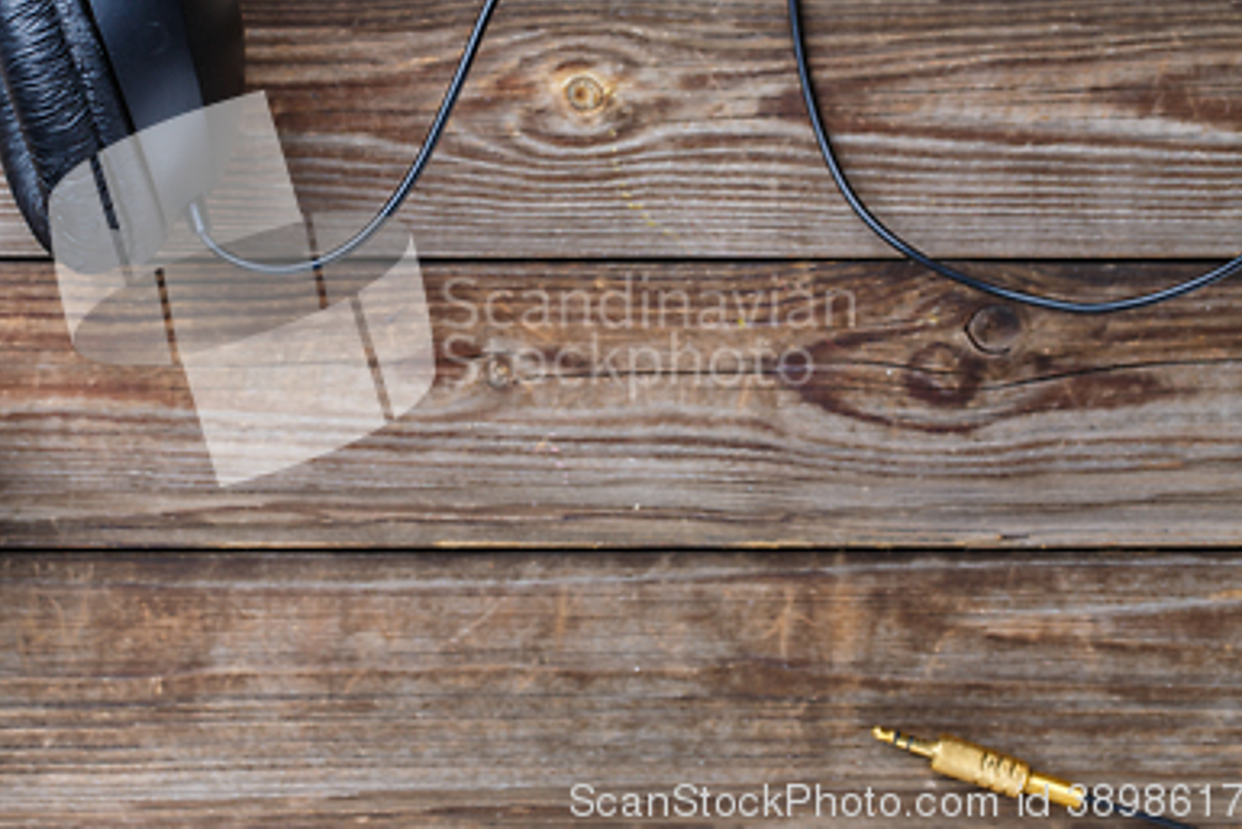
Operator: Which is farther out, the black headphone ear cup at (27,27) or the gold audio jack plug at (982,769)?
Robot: the gold audio jack plug
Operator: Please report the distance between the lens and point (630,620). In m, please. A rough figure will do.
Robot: Its depth is about 0.31 m.
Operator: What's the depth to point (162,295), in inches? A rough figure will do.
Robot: Its depth is about 12 in.
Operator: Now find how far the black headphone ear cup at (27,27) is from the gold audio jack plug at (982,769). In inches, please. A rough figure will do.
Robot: My estimate is 11 in.
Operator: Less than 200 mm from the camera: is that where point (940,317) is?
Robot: No.
